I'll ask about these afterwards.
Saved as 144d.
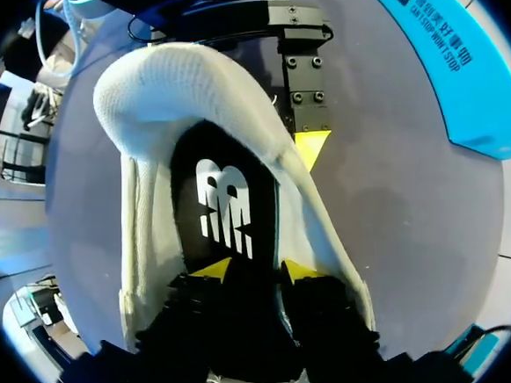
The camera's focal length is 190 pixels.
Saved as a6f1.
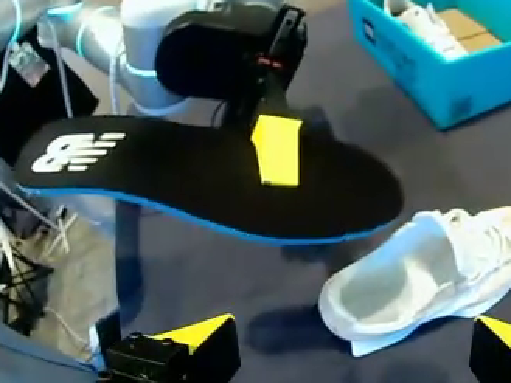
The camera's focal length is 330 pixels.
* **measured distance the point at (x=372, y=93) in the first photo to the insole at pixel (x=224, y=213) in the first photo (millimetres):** 175
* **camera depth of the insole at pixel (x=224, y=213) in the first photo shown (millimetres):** 108
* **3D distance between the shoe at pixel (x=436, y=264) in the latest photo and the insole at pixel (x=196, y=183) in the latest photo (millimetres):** 280
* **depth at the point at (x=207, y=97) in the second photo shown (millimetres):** 258
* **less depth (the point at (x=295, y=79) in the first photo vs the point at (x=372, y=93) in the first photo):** point at (x=295, y=79) in the first photo
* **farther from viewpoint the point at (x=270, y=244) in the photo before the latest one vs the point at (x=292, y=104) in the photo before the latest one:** point at (x=270, y=244) in the photo before the latest one
